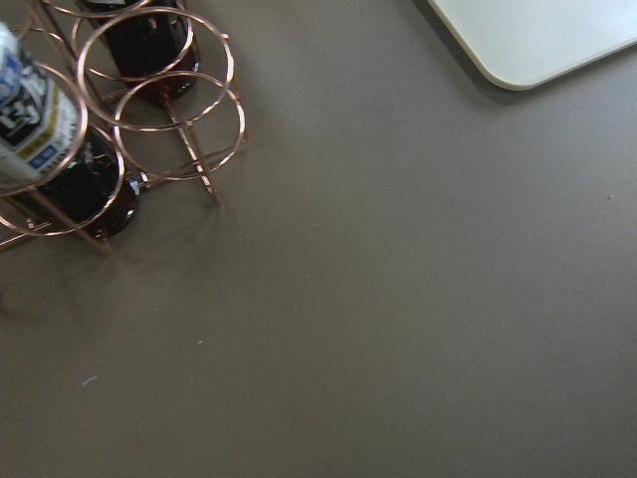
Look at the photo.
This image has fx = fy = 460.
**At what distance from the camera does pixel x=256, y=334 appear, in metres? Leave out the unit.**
0.329

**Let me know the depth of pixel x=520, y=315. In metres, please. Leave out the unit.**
0.346

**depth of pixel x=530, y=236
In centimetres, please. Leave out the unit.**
36.8

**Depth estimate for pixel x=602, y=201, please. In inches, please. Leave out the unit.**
15.1

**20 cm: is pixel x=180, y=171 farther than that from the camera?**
yes

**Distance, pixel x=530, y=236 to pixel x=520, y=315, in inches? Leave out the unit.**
2.6

